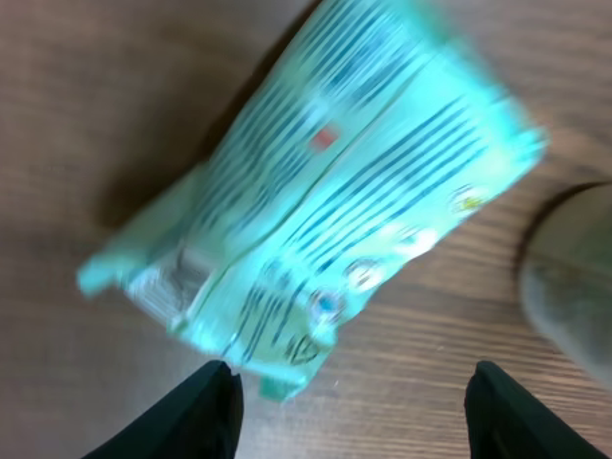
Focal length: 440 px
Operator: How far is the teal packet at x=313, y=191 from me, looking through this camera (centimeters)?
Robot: About 11.3 centimeters
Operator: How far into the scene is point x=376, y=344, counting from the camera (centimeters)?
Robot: About 16.8 centimeters
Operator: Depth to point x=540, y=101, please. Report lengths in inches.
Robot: About 5.7 inches
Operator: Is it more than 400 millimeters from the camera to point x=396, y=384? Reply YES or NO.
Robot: NO
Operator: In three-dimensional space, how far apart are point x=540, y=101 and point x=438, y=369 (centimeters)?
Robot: About 11.0 centimeters
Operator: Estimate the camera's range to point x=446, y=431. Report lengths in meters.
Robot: About 0.185 meters
